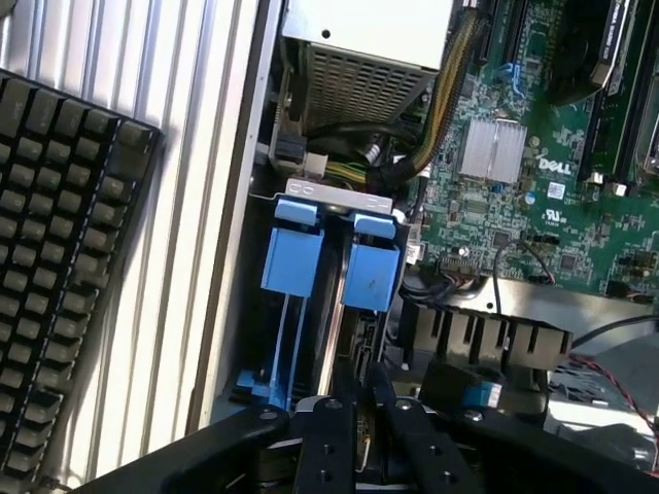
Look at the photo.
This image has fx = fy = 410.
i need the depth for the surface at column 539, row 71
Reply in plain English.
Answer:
Estimated at 307 millimeters.
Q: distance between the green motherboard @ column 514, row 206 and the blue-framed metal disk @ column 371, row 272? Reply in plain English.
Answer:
My estimate is 196 millimeters.
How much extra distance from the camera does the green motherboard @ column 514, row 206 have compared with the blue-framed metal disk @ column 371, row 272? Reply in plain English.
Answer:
The gap is 143 millimeters.
